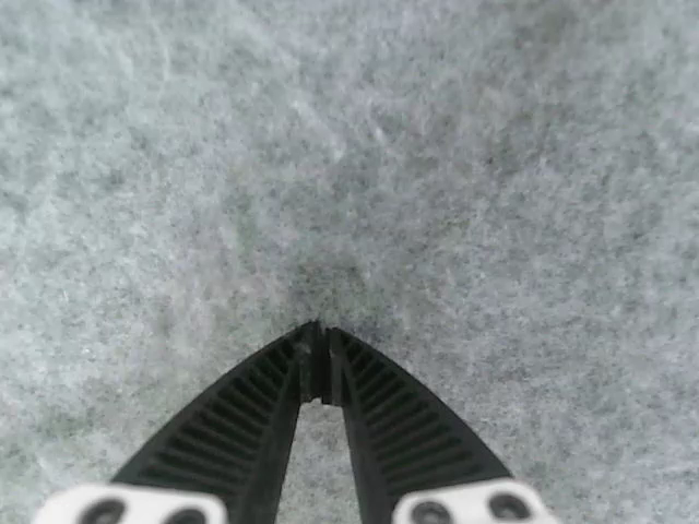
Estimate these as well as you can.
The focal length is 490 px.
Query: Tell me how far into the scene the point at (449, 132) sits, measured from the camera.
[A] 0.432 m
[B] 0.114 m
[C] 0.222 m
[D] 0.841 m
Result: [B] 0.114 m
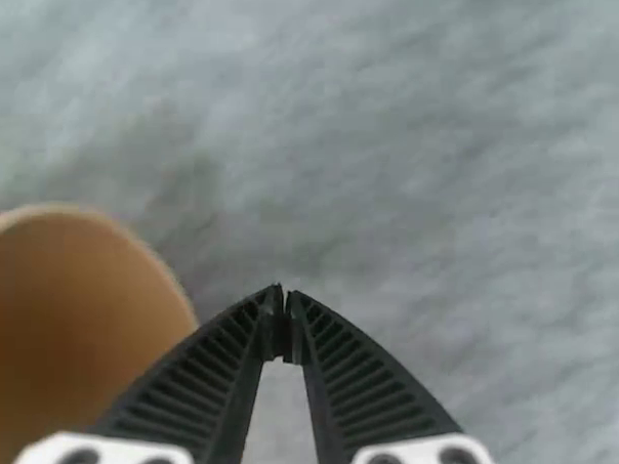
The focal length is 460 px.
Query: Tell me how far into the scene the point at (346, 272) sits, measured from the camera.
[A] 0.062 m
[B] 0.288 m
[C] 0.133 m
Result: [C] 0.133 m
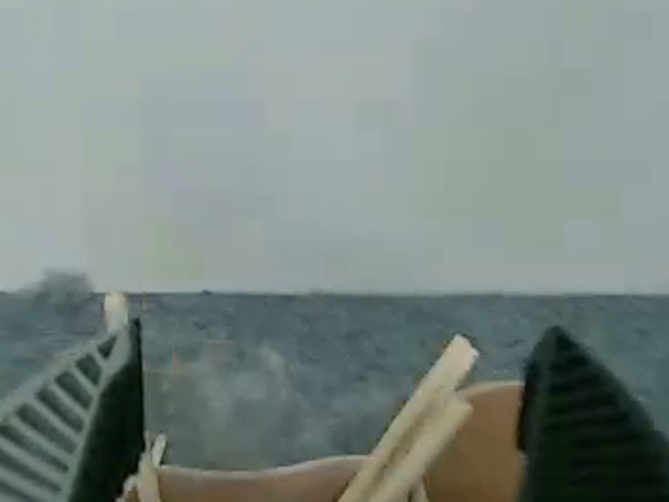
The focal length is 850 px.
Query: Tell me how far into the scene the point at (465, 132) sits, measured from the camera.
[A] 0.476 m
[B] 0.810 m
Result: [A] 0.476 m
